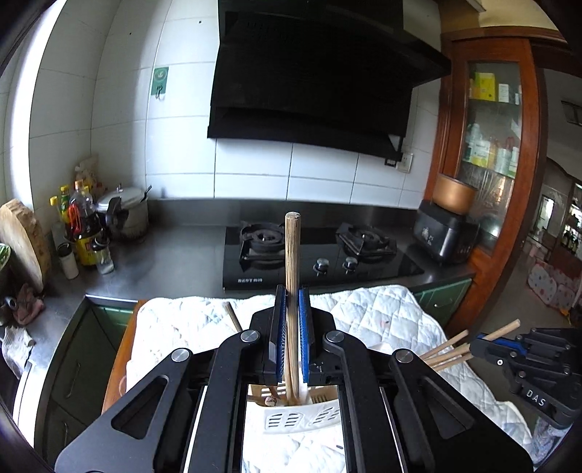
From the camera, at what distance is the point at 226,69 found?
632 mm

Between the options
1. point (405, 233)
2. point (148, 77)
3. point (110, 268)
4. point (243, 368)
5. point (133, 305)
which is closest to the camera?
point (243, 368)

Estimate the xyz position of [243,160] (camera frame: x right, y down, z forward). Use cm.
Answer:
(-21.1, -31.7, 89.6)

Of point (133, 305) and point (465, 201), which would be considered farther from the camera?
point (465, 201)

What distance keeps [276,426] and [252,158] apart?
2.987ft

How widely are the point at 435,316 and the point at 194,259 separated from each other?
104.5cm

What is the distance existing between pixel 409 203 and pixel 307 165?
66.8 centimetres

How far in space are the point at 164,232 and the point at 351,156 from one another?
2.973ft

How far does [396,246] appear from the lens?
960 mm

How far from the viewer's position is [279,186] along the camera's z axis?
0.987 meters

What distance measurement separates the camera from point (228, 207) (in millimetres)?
944

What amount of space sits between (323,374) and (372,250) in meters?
0.854

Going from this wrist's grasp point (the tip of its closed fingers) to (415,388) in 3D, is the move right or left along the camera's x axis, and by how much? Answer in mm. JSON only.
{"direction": "right", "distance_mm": 38}

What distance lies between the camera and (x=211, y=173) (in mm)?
888

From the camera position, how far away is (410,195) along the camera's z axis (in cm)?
117.2

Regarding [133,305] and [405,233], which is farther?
[405,233]

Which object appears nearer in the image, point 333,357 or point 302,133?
point 333,357

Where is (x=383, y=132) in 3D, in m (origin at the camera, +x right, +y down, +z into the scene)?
(0.414, -0.474, 0.897)

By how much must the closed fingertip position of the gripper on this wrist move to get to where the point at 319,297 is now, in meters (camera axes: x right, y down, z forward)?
(0.069, 0.126, 0.437)

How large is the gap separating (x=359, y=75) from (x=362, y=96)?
9.4cm

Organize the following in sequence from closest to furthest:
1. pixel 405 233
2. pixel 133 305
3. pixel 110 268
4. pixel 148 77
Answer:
pixel 133 305, pixel 110 268, pixel 148 77, pixel 405 233

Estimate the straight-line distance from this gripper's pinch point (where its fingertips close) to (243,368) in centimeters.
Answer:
6.8

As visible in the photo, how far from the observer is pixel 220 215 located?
0.948 metres

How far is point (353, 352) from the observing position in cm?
6.9

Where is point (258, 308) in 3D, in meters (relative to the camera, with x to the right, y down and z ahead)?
(-0.082, 0.171, 0.504)

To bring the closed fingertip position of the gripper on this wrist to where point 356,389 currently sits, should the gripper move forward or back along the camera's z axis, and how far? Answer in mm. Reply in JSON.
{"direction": "back", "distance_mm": 78}

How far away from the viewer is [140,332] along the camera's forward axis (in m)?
0.365
